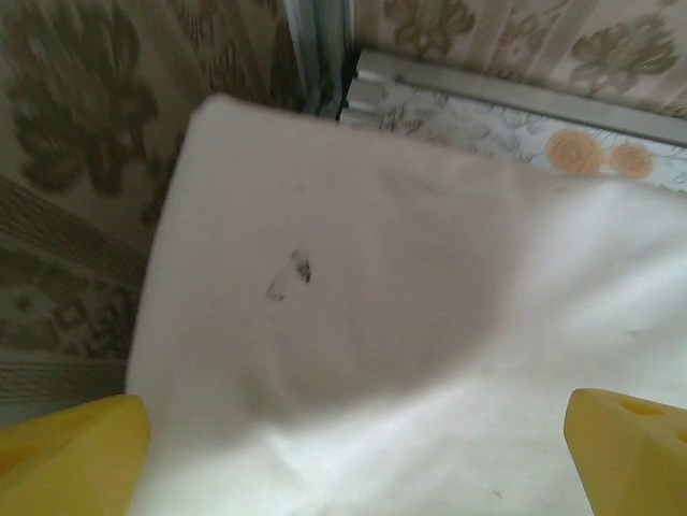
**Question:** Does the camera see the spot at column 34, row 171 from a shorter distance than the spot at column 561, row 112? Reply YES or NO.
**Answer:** YES.

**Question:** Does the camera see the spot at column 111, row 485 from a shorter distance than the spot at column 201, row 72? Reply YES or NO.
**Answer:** YES.

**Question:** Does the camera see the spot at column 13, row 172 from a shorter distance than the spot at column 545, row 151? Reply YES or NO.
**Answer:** YES.

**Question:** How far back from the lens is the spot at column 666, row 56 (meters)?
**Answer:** The depth of the spot at column 666, row 56 is 0.285 meters.

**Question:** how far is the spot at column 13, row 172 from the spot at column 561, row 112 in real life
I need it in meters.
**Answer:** Straight-line distance, the spot at column 561, row 112 to the spot at column 13, row 172: 0.344 meters.

